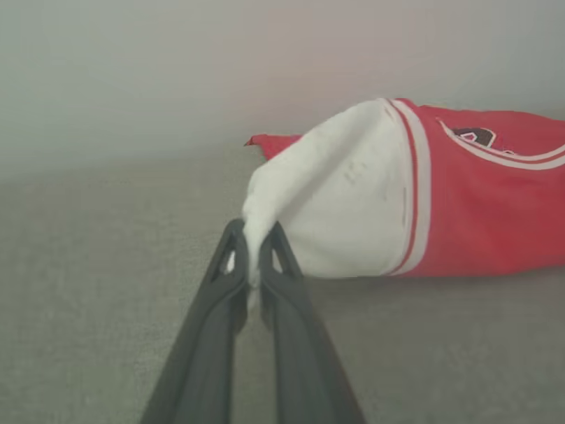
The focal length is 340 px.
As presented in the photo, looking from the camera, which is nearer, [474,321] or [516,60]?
[474,321]

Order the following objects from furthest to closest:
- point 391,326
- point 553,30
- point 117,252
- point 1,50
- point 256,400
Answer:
point 553,30, point 1,50, point 117,252, point 391,326, point 256,400

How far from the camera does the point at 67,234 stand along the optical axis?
0.838 feet

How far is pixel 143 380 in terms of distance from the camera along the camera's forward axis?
17.7 cm

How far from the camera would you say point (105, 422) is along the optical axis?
16.2cm

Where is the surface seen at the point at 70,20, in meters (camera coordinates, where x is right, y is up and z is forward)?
(-0.244, 0.221, 0.370)

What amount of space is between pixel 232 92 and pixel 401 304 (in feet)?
1.184

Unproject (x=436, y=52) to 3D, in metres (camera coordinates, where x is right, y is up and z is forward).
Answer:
(0.215, 0.222, 0.475)

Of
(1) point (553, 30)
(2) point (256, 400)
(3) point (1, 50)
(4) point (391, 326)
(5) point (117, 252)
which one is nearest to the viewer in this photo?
(2) point (256, 400)

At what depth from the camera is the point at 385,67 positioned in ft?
1.562

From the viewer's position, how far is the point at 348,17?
0.423 m

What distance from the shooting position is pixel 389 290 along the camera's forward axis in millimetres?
219

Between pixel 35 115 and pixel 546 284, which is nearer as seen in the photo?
pixel 546 284

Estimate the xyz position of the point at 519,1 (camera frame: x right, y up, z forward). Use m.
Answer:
(0.315, 0.280, 0.446)

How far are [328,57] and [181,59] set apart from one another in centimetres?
19.1

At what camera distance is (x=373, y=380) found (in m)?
0.180

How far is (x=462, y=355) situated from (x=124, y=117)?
46.4 centimetres

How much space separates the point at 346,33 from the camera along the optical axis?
1.431ft

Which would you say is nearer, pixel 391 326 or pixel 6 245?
pixel 391 326

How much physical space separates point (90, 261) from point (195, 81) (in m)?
0.294

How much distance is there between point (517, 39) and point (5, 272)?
2.148 ft

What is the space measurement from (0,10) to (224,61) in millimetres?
256

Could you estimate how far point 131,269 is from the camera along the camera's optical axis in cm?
22.9
